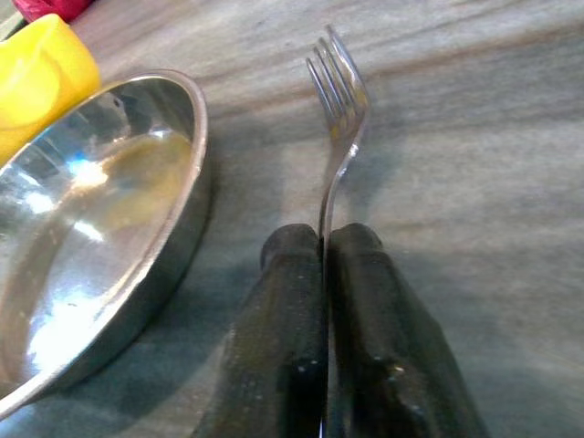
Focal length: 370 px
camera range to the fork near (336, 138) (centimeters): 13.3
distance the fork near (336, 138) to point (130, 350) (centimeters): 10.2
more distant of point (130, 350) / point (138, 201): point (138, 201)
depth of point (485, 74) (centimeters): 11.9
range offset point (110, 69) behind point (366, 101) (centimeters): 15.8
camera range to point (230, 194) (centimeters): 14.2
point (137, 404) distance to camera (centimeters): 11.1
